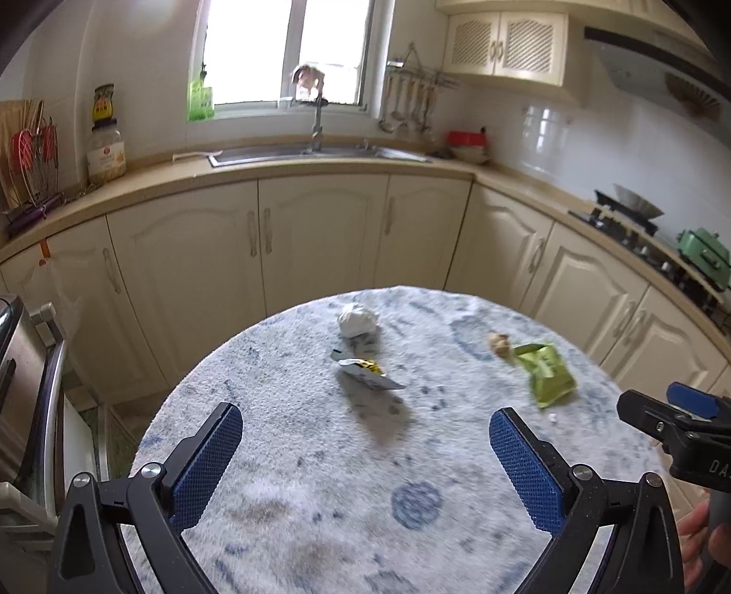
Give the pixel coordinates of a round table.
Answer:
(325,524)

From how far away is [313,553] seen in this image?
7.04 inches

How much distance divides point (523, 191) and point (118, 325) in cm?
165.3

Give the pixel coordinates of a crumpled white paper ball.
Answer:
(357,320)

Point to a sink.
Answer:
(316, 152)

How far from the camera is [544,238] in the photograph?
1.073 meters

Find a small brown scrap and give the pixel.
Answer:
(500, 343)

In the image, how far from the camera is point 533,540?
0.187 metres

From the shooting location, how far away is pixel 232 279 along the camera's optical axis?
0.976 metres

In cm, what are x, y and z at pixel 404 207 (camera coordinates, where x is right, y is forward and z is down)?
(15.6, 120.4, -36.4)

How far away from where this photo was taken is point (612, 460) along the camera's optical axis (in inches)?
9.99

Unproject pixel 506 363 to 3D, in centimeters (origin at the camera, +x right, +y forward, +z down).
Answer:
(19.7, 38.8, 9.0)

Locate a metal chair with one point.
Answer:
[15, 395]

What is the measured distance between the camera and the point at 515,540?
190 mm

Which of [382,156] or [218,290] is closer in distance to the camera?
[218,290]

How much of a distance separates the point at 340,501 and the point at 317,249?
3.141 feet

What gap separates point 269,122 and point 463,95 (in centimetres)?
130.3

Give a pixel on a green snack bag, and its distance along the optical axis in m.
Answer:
[547, 373], 0.348 m

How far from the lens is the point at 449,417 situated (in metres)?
0.310

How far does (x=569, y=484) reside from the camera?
0.062 m

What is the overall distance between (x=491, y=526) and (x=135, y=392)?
1293 mm

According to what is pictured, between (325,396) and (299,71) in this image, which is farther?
(299,71)

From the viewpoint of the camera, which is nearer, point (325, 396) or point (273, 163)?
point (325, 396)
